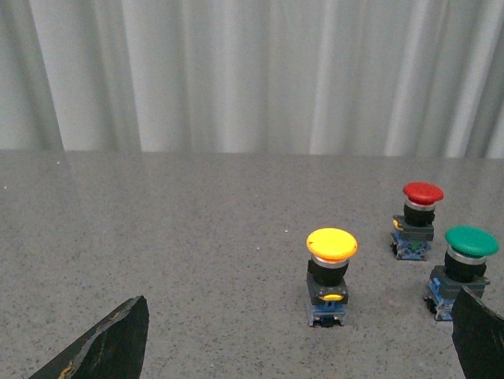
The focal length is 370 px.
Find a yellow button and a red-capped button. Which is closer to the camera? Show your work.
Yellow button: at (330, 244), depth ≈ 27.9 cm
Red-capped button: at (423, 193), depth ≈ 35.6 cm
Comparison: 27.9 < 35.6
Closer: yellow button
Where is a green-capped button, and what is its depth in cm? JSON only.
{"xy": [470, 240], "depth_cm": 28.7}
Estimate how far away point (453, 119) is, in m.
0.670
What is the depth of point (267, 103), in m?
0.669
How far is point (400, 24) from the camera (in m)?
0.600
